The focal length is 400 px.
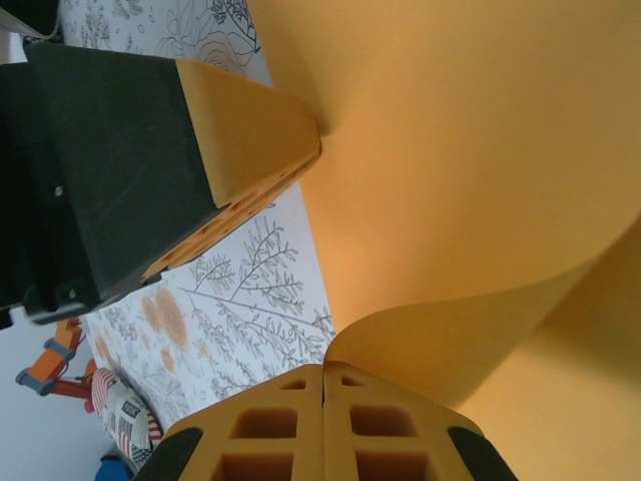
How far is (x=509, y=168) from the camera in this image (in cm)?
8.5

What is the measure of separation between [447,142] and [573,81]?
2.8cm

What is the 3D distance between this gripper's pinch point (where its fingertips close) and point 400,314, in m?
0.034

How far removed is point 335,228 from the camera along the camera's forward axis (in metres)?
0.129

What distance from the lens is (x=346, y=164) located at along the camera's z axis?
0.118 meters

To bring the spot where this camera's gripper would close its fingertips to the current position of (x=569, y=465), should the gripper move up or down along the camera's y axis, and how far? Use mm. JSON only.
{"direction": "down", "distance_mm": 20}

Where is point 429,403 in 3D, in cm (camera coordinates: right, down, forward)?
(2.0, 3.0, 7.2)

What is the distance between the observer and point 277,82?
12.9cm

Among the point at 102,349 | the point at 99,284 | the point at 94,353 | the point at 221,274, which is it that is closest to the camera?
the point at 99,284

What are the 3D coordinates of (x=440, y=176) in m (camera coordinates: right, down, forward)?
(0.029, -0.015, 0.097)

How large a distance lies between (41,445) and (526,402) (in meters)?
0.751

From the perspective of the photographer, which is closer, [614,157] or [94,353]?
[614,157]

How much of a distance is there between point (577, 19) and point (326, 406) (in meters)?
0.082

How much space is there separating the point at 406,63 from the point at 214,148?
50 mm

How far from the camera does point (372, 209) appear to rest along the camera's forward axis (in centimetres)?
11.6

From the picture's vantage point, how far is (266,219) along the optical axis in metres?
0.155

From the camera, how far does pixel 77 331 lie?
618 mm

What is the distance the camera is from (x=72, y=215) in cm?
9.4

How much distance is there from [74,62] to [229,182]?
0.044 m

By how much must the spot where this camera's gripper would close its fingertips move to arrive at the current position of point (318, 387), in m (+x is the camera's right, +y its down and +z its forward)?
(-0.001, -0.005, -0.015)

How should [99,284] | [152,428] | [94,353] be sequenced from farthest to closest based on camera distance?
[94,353], [152,428], [99,284]

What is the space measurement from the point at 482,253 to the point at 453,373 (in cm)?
3.6

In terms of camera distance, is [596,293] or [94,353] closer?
[596,293]

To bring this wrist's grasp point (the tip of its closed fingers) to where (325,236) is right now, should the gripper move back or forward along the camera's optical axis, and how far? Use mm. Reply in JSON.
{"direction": "forward", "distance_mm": 40}

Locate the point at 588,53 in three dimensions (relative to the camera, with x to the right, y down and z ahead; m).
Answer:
(0.048, -0.033, 0.070)

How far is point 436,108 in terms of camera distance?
0.093 metres

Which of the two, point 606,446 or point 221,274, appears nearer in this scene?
point 606,446
